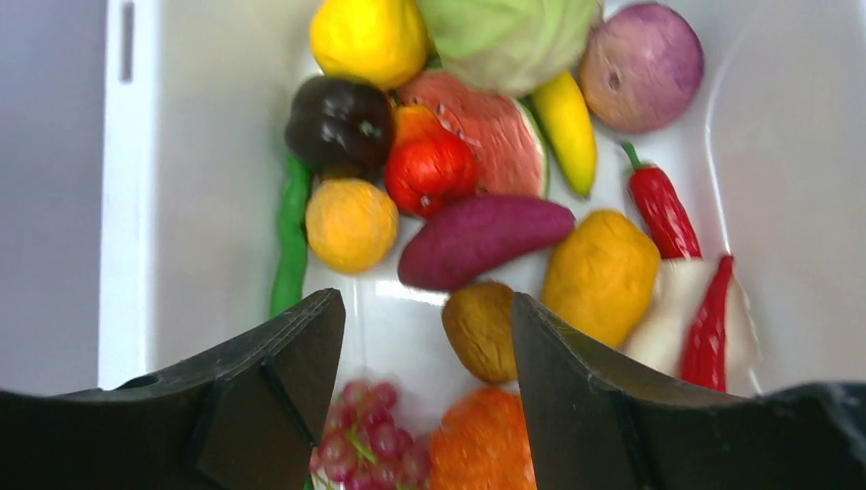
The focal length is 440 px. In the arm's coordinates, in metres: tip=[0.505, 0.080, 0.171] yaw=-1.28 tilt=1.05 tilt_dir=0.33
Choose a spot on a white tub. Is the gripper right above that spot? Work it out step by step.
White tub: at (762, 158)
Where the gripper would land: (449, 309)
Error right in the picture ≈ 0.167 m
Error up in the picture ≈ 0.077 m
Picture right, in the arm's axes = (cos(yaw), sin(yaw)) = (cos(-1.28), sin(-1.28)) = (0.287, -0.958)
Picture up, in the arm's axes = (-sin(yaw), cos(yaw)) = (0.958, 0.287)
Move = error right × picture right + error up × picture up = 0.167 × (0.287, -0.958) + 0.077 × (0.958, 0.287) = (0.122, -0.138) m
New position = tip + move = (0.505, 0.080) + (0.122, -0.138) = (0.627, -0.058) m
Length of the move = √(0.122² + (-0.138)²) = 0.184 m
Lined up (within 0.02 m)? 0.184 ≥ 0.02, so no
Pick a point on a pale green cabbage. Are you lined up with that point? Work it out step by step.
Pale green cabbage: at (510, 43)
Where the gripper would land: (449, 309)
Error right in the picture ≈ 0.034 m
Error up in the picture ≈ 0.123 m
Picture right, in the arm's axes = (cos(yaw), sin(yaw)) = (cos(-1.28), sin(-1.28)) = (0.287, -0.958)
Picture up, in the arm's axes = (-sin(yaw), cos(yaw)) = (0.958, 0.287)
Move = error right × picture right + error up × picture up = 0.034 × (0.287, -0.958) + 0.123 × (0.958, 0.287) = (0.128, 0.003) m
New position = tip + move = (0.505, 0.080) + (0.128, 0.003) = (0.633, 0.083) m
Length of the move = √(0.128² + 0.003²) = 0.128 m
Lined up (within 0.02 m)? 0.128 ≥ 0.02, so no
